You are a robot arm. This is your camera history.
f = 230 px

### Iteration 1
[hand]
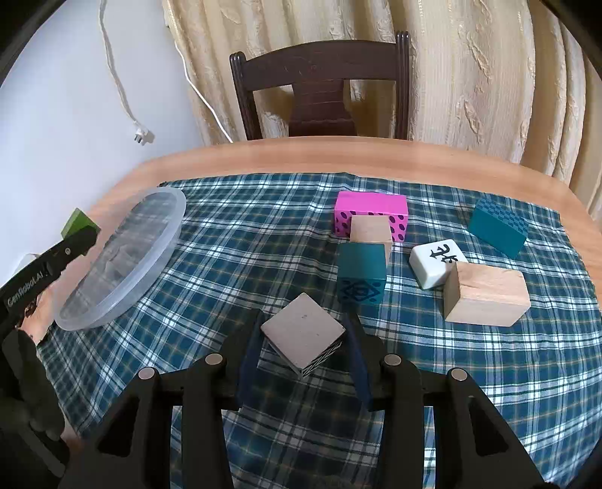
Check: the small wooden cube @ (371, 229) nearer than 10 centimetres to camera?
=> no
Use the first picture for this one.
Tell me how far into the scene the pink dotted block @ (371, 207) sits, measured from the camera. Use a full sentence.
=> From where the picture was taken, the pink dotted block @ (371, 207) is about 17.3 centimetres away.
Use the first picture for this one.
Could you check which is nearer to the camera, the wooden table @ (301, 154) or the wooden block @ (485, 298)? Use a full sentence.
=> The wooden table @ (301, 154) and the wooden block @ (485, 298) differ in depth, and the closer of them is the wooden block.

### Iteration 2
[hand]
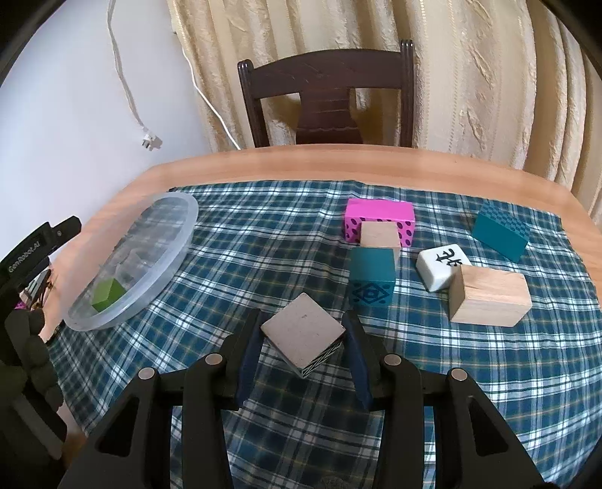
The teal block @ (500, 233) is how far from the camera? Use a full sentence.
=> By my estimate, the teal block @ (500, 233) is 15.3 centimetres from the camera.
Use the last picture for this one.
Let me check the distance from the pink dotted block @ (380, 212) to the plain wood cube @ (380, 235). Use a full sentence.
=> distance from the pink dotted block @ (380, 212) to the plain wood cube @ (380, 235) is roughly 3.0 centimetres
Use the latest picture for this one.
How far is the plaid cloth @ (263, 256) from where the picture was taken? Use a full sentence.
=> From the lens, the plaid cloth @ (263, 256) is about 20.6 centimetres away.
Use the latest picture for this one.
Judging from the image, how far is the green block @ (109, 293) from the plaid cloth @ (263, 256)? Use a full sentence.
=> The plaid cloth @ (263, 256) lies at a distance from the green block @ (109, 293) of about 15.8 centimetres.
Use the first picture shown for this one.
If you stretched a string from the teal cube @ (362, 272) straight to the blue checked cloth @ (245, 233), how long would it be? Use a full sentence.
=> The distance from the teal cube @ (362, 272) to the blue checked cloth @ (245, 233) is 12.7 centimetres.
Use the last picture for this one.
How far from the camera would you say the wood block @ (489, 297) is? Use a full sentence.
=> The camera sees the wood block @ (489, 297) at a depth of 10.8 centimetres.
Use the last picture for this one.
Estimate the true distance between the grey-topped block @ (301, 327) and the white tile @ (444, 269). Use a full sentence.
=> Measured point to point, the grey-topped block @ (301, 327) and the white tile @ (444, 269) are 11.0 centimetres apart.
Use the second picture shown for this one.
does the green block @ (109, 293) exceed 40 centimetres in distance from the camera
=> no
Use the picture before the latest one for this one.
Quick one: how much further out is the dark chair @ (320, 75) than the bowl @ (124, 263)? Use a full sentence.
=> The dark chair @ (320, 75) sits deeper in the scene than the bowl @ (124, 263), by 14.6 centimetres.
